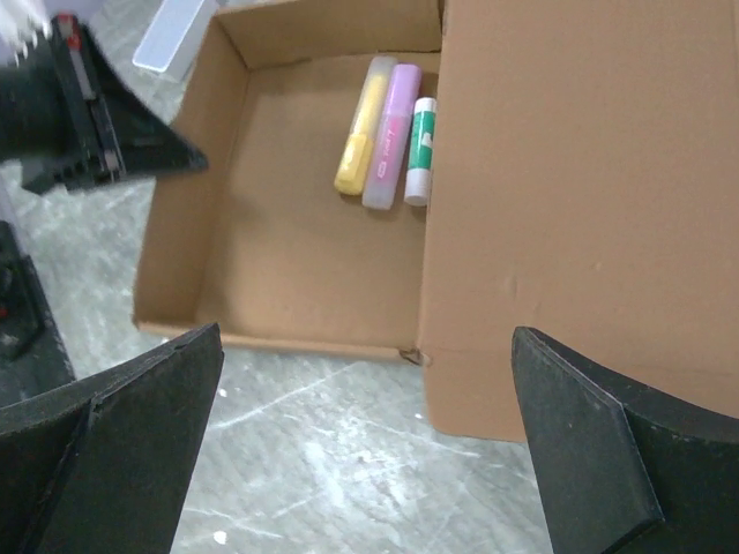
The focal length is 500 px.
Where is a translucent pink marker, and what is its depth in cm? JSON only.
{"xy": [407, 75], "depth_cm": 39.0}
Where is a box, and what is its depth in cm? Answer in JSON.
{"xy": [644, 225], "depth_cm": 28.5}
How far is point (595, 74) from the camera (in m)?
0.314
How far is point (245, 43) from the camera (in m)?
0.434
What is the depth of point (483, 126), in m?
0.315
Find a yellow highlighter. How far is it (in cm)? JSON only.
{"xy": [355, 162], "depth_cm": 38.0}
